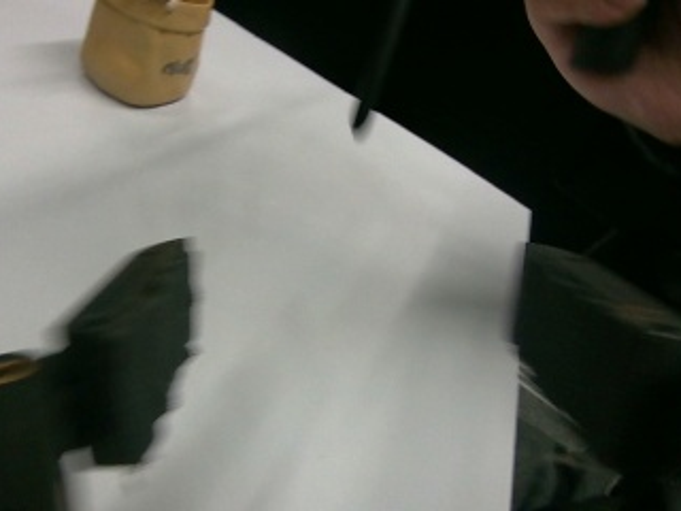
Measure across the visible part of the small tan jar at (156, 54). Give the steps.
Physical size: about 8.1 cm
Edge pixels: (81, 54), (198, 54)
Size in pixels = 198 - 81 = 117 px
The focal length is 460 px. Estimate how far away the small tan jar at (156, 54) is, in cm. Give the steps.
Distance = focal length * physical size / size in pixels = 460 * 8.1 / 117 = 31.8 cm
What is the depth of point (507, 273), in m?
0.39
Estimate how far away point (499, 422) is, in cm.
26.5
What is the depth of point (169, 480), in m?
0.17
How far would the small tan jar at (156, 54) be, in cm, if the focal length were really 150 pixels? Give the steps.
Distance = focal length * physical size / size in pixels = 150 * 8.1 / 117 = 10.4 cm
